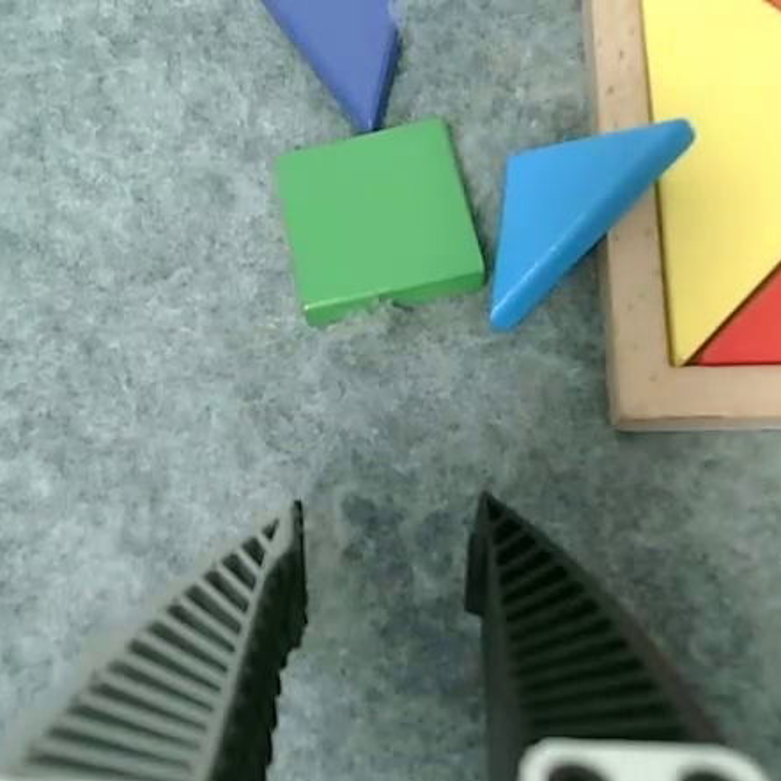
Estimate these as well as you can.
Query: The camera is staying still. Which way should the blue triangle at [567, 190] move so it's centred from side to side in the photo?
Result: Left
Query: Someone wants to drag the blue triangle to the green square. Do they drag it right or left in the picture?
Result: Left
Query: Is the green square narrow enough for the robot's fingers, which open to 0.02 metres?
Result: No
